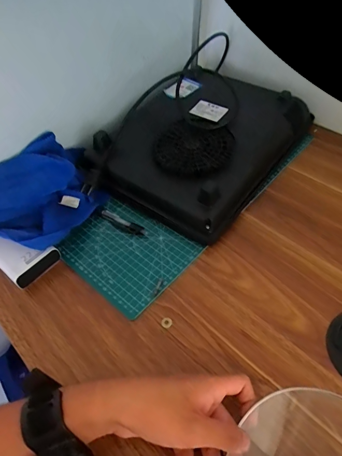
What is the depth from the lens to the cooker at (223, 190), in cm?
55.4
